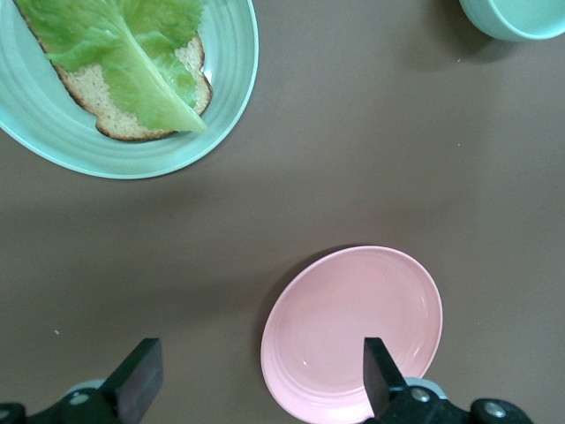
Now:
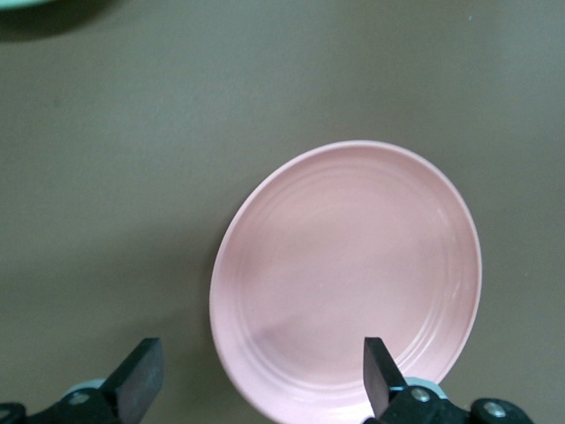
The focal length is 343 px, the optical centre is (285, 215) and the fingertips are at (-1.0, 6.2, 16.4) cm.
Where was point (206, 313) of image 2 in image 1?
[256, 348]
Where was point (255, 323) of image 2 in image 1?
[286, 355]
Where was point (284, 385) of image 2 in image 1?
[303, 394]
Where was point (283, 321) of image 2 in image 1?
[304, 353]
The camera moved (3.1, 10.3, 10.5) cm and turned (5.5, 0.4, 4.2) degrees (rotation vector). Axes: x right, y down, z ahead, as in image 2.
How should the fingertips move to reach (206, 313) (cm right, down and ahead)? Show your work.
Same point in image 1: (256, 348)
Lens distortion: small
Corrected for the turn = (256, 348) rotated by (-5.5, -0.4, -4.2) degrees = (264, 389)
Parallax in y = 389 − 313 = 76 px
Pixels from centre = 389 − 215 = 174 px
Depth = (focal length × move down − pixels from centre × move ahead) ÷ parallax = (343 × 10.3 − 174 × 10.5) ÷ 76 = (3532.9 − 1827) ÷ 76 = 1705.9 ÷ 76 = 22.4 cm
Right of the camera = (x − centre x) × depth ÷ focal length = (206 − 285) × 22.4 ÷ 343 = -5.2 cm
Down from the camera = (y − centre y) × depth ÷ focal length = (313 − 215) × 22.4 ÷ 343 = 6.4 cm
Offset = (right, down, depth) − fingertips = (-5.2, 6.4, 22.4) − (-1.0, 6.2, 16.4) = (-4.2, 0.2, 6.0) cm
Would closing now pinch that exact spot? no
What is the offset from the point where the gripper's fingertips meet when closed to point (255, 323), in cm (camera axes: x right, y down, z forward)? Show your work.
Same point in image 1: (286, 355)
Lens distortion: small
Corrected for the turn = (286, 355) rotated by (-5.5, -0.4, -4.2) degrees = (296, 395)
Parallax in y = 395 − 323 = 72 px
Pixels from centre = 395 − 215 = 180 px
Depth = (focal length × move down − pixels from centre × move ahead) ÷ parallax = (343 × 10.3 − 180 × 10.5) ÷ 72 = (3532.9 − 1890) ÷ 72 = 1642.9 ÷ 72 = 22.8 cm
Right of the camera = (x − centre x) × depth ÷ focal length = (255 − 285) × 22.8 ÷ 343 = -2.0 cm
Down from the camera = (y − centre y) × depth ÷ focal length = (323 − 215) × 22.8 ÷ 343 = 7.2 cm
Offset = (right, down, depth) − fingertips = (-2.0, 7.2, 22.8) − (-1.0, 6.2, 16.4) = (-1.0, 1.0, 6.4) cm
Would closing now pinch that exact spot? no
